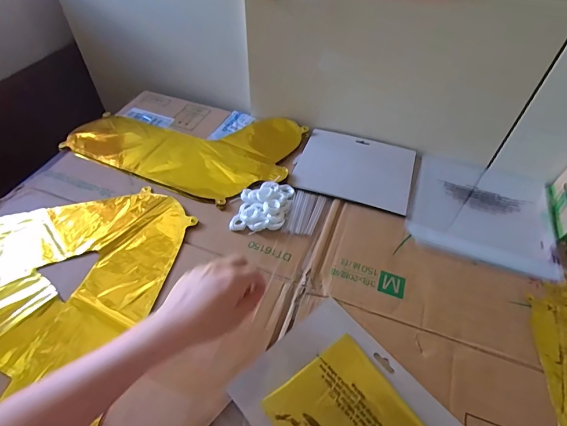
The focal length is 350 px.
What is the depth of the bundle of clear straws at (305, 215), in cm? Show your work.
Endpoints: (312, 194), (297, 234)
Real size ≈ 6.6 cm
Size in the image = √((312 - 297)² + (234 - 194)²) = 43 px
Distance = focal length × real size / size in the image = 350 × 6.6 / 43 = 53.7 cm
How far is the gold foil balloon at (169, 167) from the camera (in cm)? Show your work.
Endpoints: (59, 146), (295, 149)
Real size ≈ 42.9 cm
Size in the image = √((295 - 59)² + (149 - 146)²) = 236 px
Distance = focal length × real size / size in the image = 350 × 42.9 / 236 = 63.6 cm
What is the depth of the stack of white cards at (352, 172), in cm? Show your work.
Endpoints: (296, 158), (410, 188)
Real size ≈ 20.3 cm
Size in the image = √((410 - 296)² + (188 - 158)²) = 118 px
Distance = focal length × real size / size in the image = 350 × 20.3 / 118 = 60.2 cm
